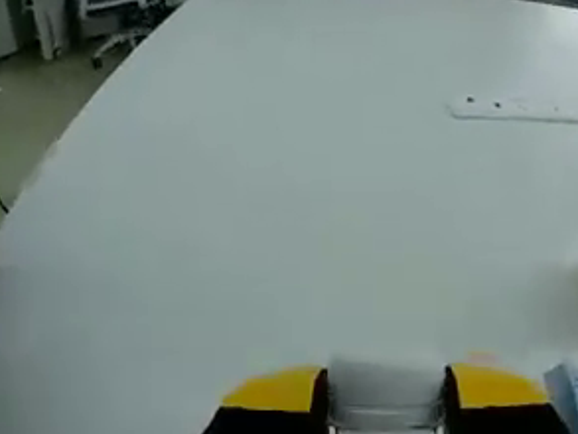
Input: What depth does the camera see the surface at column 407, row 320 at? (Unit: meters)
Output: Approximately 0.25 m.
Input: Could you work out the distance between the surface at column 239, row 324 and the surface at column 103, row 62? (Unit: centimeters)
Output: That's roughly 290 cm.
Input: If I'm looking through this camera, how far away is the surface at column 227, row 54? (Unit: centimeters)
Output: It's 56 cm away.
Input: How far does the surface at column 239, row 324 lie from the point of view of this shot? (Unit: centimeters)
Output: It's about 26 cm away.
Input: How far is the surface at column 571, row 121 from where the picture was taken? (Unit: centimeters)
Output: Approximately 39 cm.
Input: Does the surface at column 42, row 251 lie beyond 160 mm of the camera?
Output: yes
